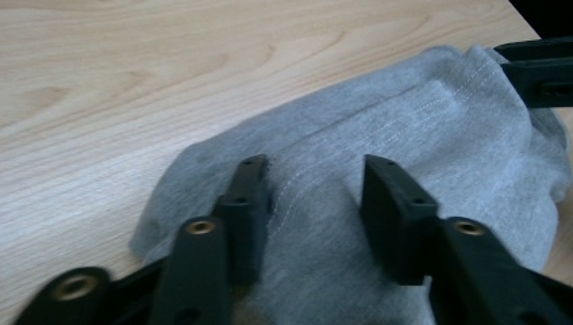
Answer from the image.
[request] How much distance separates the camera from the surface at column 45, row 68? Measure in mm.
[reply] 138 mm
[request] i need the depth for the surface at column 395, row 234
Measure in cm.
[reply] 7.8 cm
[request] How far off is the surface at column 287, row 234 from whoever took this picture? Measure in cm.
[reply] 10.0 cm
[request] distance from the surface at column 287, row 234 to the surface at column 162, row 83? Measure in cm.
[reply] 10.9 cm
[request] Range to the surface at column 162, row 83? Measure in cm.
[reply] 15.5 cm
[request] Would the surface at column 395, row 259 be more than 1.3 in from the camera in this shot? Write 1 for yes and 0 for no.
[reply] 1
